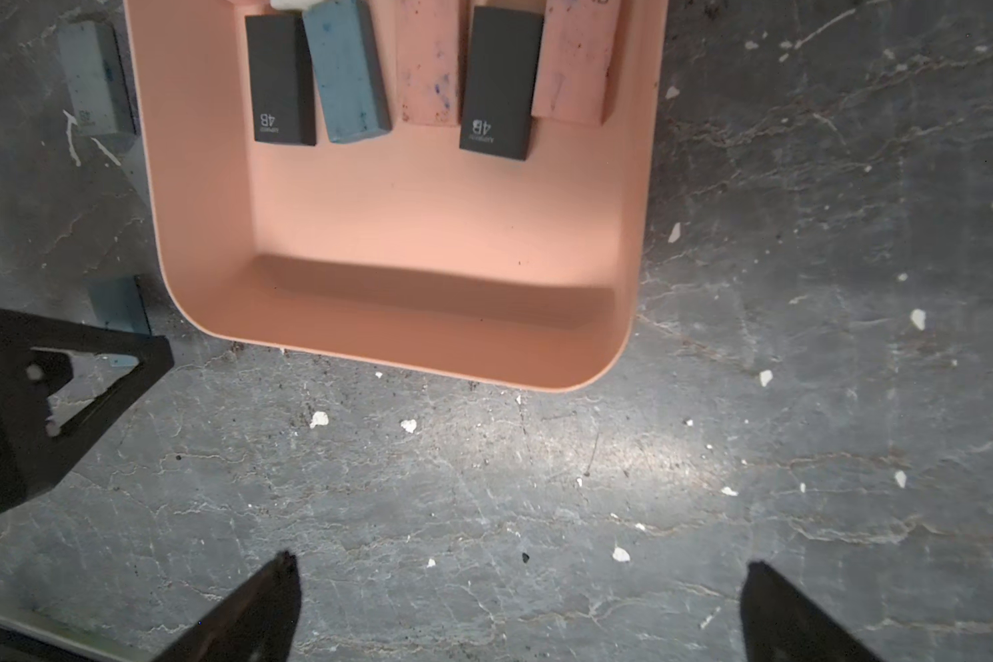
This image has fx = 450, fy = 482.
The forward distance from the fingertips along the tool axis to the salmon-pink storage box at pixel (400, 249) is 13cm.
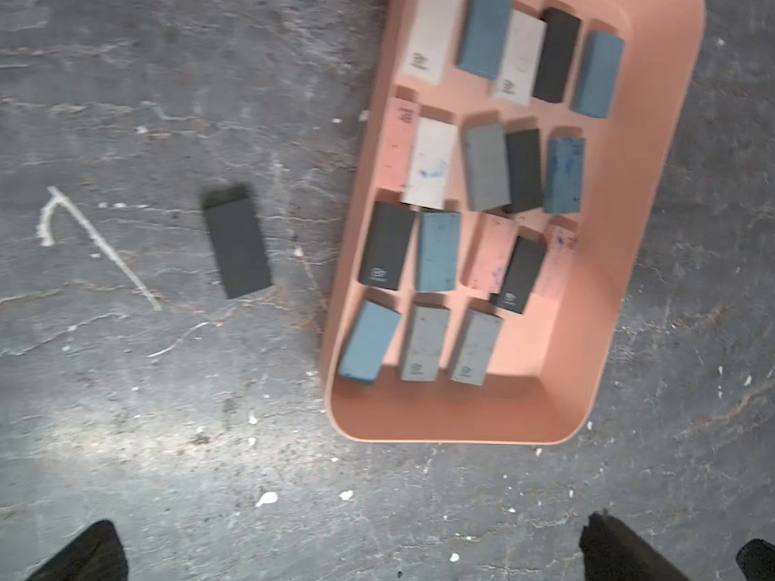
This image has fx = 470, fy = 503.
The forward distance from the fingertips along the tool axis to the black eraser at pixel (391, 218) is 18cm.
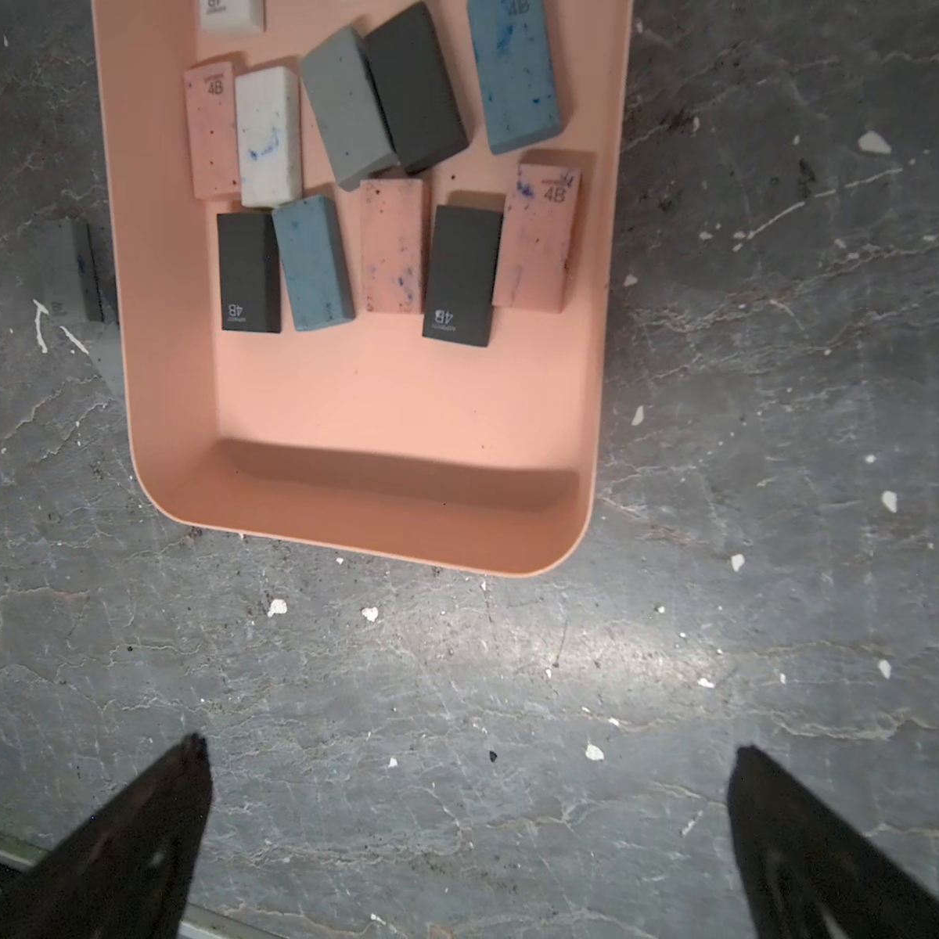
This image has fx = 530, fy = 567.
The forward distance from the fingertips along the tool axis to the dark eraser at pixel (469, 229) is 15cm.
